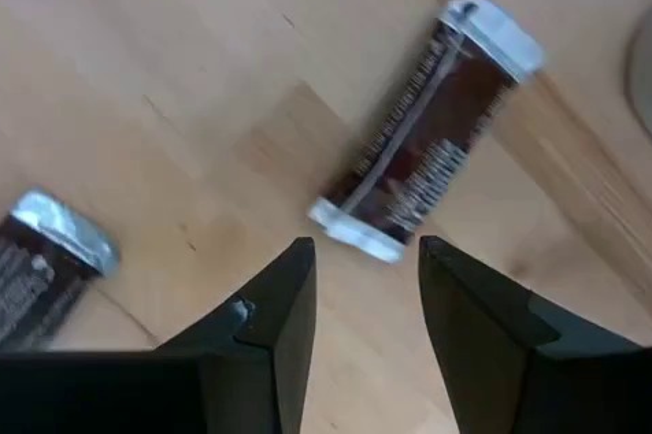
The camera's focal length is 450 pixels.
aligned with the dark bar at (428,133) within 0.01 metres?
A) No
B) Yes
A)
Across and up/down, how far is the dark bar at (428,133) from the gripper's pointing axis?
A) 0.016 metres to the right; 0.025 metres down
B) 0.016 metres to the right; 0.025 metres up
B)
